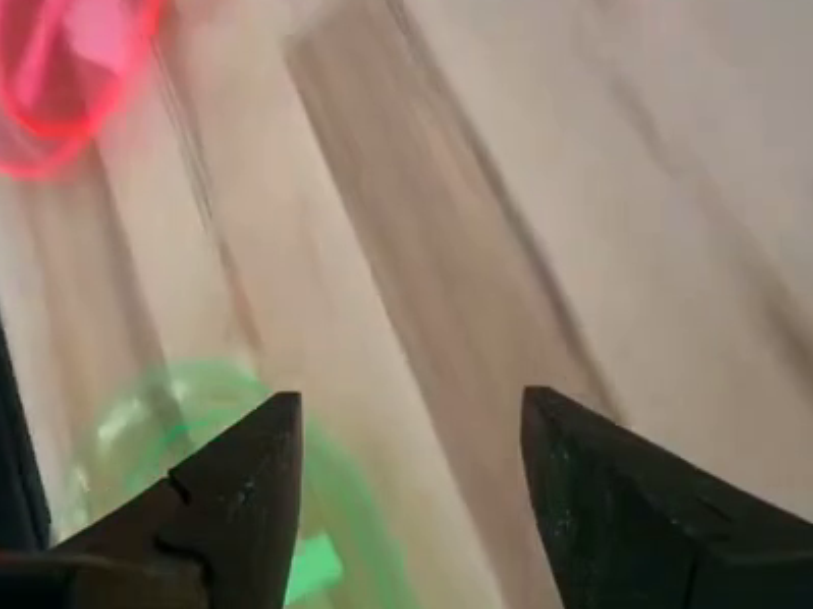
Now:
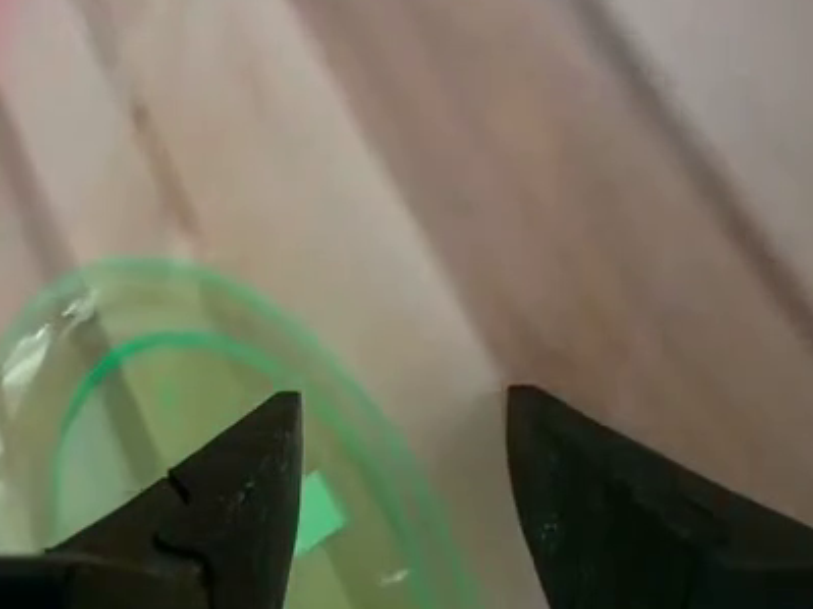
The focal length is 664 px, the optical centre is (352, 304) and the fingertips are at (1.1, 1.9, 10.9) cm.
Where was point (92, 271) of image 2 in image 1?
[177, 363]
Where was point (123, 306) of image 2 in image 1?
[199, 397]
